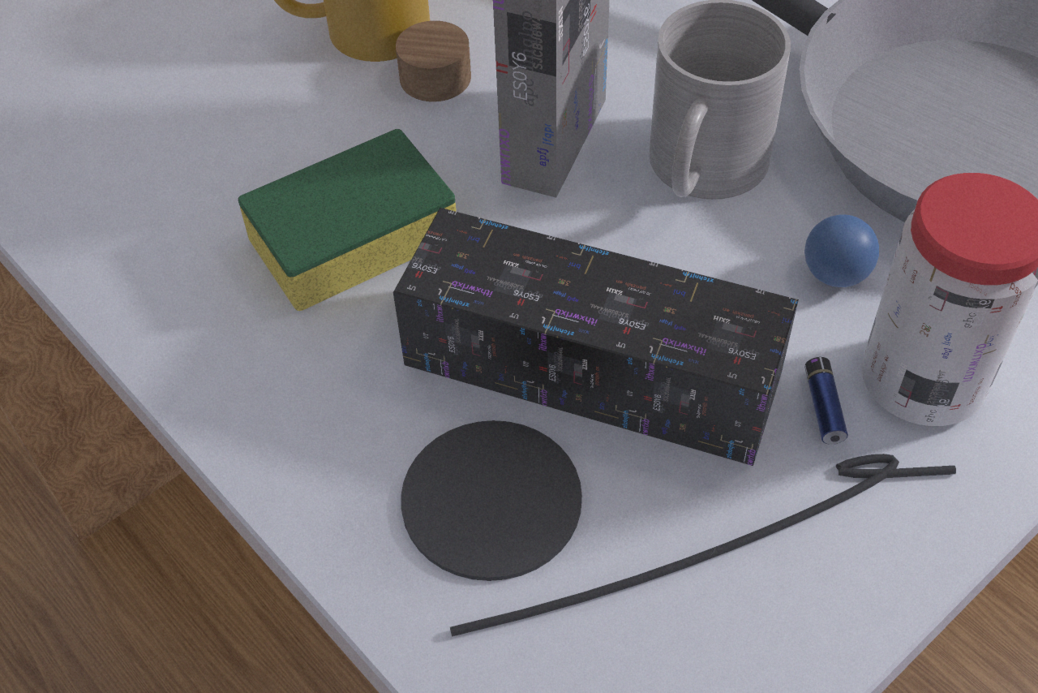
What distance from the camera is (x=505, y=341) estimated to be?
2.277 ft

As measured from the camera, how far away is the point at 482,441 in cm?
71.1

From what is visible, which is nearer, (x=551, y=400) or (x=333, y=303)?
(x=551, y=400)

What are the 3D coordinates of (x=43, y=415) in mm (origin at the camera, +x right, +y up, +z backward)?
(-528, -77, -1440)

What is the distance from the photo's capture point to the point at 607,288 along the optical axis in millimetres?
694

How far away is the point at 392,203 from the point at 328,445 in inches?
6.11

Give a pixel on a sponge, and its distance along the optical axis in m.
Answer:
[345,217], 0.769 m

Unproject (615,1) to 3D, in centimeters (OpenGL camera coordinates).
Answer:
(7.0, 25.2, -94.7)

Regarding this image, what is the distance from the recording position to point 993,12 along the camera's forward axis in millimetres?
896

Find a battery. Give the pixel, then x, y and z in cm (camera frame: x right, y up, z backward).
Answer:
(825, 401), at (16.8, -3.0, -71.0)

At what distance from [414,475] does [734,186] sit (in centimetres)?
28.2

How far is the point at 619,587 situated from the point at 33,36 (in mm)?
600

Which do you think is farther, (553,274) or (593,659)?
(553,274)

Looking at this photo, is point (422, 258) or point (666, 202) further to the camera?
point (666, 202)

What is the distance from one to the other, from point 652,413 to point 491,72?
31.9cm

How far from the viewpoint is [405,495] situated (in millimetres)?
691

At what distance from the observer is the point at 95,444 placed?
5.014ft

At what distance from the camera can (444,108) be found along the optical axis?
34.70 inches

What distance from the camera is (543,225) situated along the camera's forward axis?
2.668 ft
